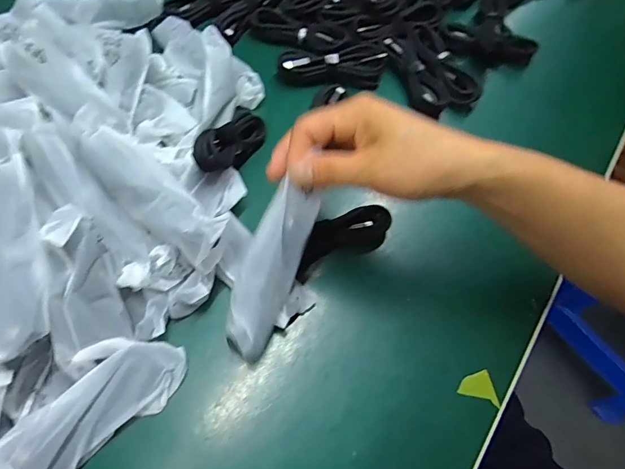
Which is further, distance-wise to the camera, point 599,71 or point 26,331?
point 599,71

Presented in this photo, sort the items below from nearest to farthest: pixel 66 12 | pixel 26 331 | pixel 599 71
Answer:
pixel 26 331 < pixel 66 12 < pixel 599 71

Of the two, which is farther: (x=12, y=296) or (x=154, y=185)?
(x=154, y=185)

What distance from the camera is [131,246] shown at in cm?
29.1

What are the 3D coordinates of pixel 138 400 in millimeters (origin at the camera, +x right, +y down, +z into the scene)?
(-121, 116, 279)

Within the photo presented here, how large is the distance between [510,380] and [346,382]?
0.131 metres

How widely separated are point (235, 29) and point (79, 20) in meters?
0.156

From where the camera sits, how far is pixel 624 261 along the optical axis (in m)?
0.278

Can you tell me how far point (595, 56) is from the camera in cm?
72.3

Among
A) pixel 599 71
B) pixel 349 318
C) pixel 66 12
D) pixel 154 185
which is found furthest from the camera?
pixel 599 71

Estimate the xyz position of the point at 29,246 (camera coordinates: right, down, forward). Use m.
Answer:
(-0.176, 0.008, 0.254)

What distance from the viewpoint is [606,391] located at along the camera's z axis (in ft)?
3.283

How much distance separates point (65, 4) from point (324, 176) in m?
0.367

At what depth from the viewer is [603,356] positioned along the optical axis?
36.26 inches

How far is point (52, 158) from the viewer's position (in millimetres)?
283

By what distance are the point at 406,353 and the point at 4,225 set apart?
29.0 cm

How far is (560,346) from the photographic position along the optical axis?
1050 millimetres

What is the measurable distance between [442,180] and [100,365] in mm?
257

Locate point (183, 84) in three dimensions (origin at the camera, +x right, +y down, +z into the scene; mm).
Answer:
(-126, -145, 407)

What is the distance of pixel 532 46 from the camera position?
1.547ft

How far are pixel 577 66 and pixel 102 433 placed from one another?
3.016 feet

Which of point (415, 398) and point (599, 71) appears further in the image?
point (599, 71)

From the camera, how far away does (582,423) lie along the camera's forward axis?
42.71 inches
